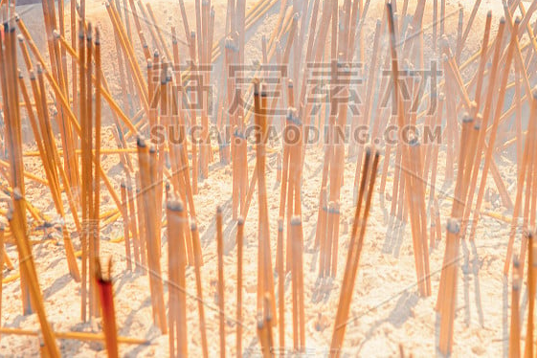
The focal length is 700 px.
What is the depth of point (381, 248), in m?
0.791
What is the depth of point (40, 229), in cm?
80.7
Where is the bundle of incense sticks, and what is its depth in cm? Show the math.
Position in the image: (90, 160)
Endpoints: (87, 22), (90, 315)
Size in the image = √((90 - 87)² + (315 - 22)²) = 293 px
Real size ≈ 25.0 cm
Depth = focal length · real size / size in the image = 700 · 25.0 / 293 = 59.7 cm
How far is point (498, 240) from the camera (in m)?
0.798
